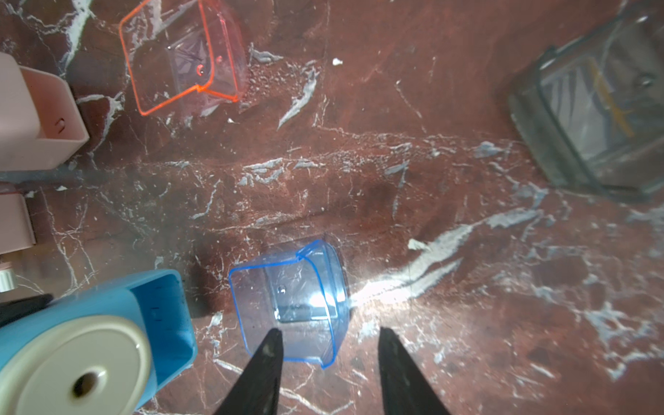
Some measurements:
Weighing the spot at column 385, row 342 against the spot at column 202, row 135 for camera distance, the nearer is the spot at column 385, row 342.
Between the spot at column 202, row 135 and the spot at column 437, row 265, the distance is 6.5 inches.
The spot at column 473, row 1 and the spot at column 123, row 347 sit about 8.6 inches from each other.
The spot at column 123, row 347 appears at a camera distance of 4.5 inches.
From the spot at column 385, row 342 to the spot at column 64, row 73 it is 11.8 inches.
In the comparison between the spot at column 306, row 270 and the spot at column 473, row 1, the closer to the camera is the spot at column 473, row 1.
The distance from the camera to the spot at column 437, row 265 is 5.1 inches.
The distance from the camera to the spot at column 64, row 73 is 7.7 inches.
